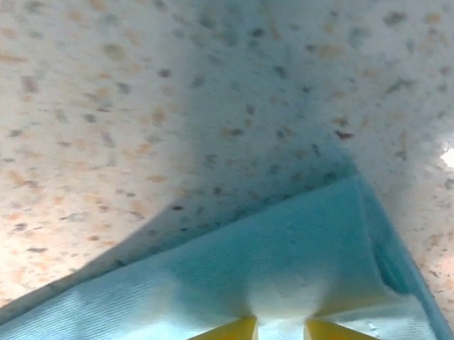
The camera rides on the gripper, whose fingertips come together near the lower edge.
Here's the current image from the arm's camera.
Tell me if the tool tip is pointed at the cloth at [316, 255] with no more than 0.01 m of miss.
No.
